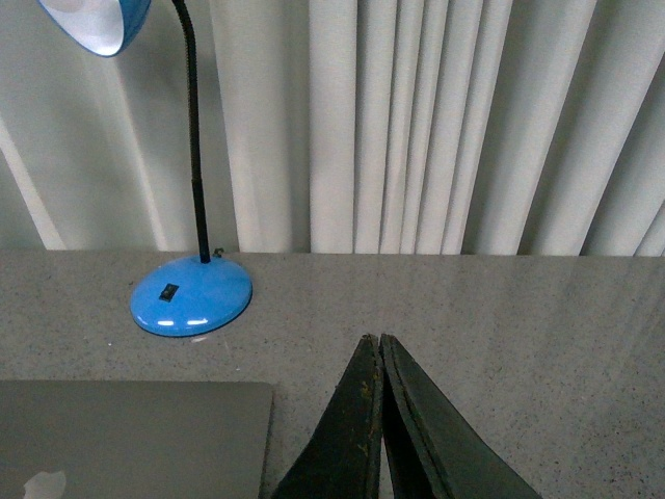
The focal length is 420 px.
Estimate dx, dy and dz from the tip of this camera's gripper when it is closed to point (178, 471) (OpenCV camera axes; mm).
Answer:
(-125, 142, 210)

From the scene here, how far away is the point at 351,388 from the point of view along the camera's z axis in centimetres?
7.7

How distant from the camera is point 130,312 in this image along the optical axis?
47.5cm

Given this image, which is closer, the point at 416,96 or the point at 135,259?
the point at 416,96

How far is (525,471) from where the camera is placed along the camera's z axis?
0.320m

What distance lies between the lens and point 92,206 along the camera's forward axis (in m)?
0.582

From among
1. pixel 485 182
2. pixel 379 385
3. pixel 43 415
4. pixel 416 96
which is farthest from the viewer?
pixel 485 182

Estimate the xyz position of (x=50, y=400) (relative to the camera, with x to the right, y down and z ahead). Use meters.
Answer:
(-0.249, 0.129, 0.360)

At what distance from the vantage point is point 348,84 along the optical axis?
0.445 metres

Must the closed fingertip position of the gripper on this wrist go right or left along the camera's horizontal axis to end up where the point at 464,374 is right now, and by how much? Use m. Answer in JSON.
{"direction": "right", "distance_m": 0.121}

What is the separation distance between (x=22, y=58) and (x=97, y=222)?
0.221 meters

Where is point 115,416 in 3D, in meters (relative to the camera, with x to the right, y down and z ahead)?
(-0.185, 0.138, 0.349)

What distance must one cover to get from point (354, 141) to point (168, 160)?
0.236 meters

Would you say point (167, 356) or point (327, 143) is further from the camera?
point (327, 143)

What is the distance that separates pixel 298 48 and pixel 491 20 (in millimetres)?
205

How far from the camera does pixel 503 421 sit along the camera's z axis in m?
0.358

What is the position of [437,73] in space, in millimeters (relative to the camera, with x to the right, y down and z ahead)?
(113, -195, 443)

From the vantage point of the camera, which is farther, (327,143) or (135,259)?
(135,259)

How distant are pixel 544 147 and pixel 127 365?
0.527m

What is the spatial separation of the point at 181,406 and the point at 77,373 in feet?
0.412

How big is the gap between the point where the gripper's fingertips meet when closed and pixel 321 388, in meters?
0.304

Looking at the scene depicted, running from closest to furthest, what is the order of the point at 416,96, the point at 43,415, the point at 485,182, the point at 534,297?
1. the point at 43,415
2. the point at 416,96
3. the point at 534,297
4. the point at 485,182

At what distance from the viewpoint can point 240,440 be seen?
0.331m

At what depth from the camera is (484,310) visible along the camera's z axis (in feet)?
1.590

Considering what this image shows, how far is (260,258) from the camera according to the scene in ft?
1.883

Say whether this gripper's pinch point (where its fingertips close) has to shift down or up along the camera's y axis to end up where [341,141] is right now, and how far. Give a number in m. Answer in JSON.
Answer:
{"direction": "up", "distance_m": 0.154}

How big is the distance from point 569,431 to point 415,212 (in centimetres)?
30.2
